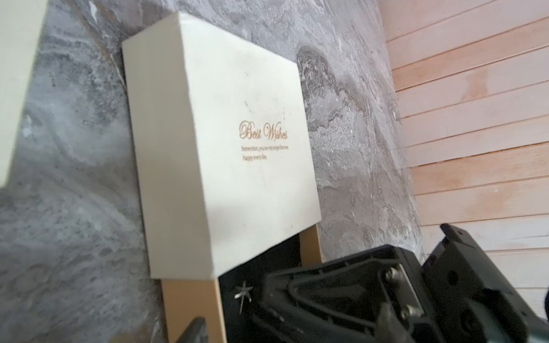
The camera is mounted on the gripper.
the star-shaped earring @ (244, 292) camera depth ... 0.14 m
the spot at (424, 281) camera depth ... 0.16 m
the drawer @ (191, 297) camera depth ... 0.12 m
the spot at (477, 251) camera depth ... 0.15 m
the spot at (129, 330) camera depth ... 0.12 m
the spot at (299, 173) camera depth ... 0.17 m
